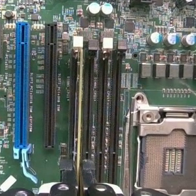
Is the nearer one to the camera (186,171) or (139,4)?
(139,4)

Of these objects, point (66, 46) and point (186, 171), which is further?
point (186, 171)

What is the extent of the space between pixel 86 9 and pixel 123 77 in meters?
0.058

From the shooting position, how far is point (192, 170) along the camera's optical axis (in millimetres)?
212

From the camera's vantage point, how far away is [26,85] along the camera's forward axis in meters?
0.180

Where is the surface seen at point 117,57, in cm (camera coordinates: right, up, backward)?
(1.4, 2.9, -18.7)

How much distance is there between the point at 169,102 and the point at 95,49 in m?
0.073

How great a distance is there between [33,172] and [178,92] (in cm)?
12.6

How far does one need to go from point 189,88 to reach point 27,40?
0.417ft

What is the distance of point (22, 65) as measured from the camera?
7.05 inches

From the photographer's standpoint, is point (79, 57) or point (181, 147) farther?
point (181, 147)

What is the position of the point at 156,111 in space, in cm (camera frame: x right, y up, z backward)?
(4.3, -1.0, -20.1)

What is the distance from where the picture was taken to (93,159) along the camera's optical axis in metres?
0.197

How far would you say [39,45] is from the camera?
18.5cm

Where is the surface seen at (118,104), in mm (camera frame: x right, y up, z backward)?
(15, -5, -197)

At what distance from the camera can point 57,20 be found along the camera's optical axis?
0.186 metres

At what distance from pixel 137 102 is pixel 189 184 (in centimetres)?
7.5

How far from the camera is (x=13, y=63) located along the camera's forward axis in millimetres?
184

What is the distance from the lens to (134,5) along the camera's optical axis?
7.59 inches

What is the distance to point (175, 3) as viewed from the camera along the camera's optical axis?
198mm

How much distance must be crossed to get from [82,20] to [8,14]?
0.180ft
